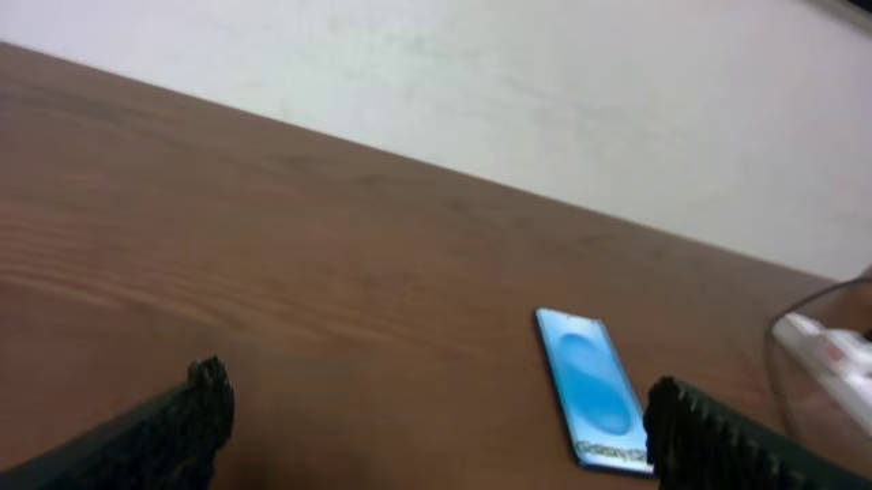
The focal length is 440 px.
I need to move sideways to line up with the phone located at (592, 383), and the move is 12.6 centimeters right.
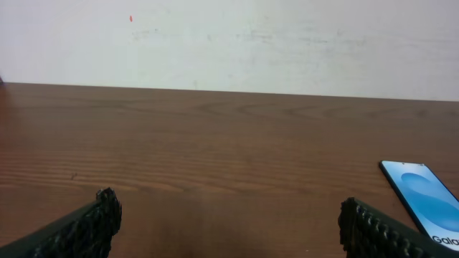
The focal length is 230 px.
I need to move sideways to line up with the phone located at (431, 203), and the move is 26.8 centimeters right.
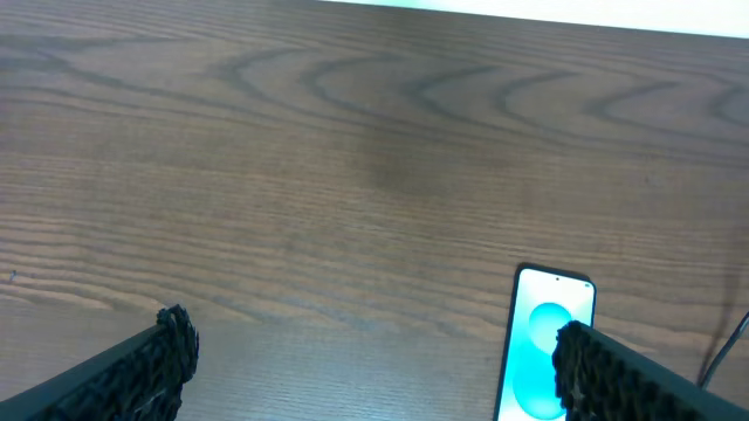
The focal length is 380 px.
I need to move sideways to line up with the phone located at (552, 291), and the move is 16.5 centimeters right.
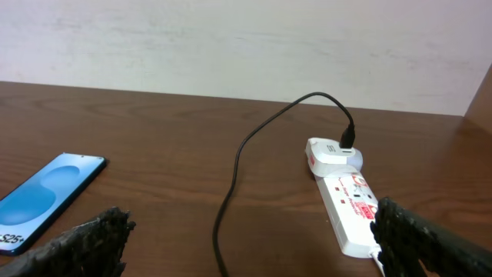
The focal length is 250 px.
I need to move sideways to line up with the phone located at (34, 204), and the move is 24.0 centimeters left.
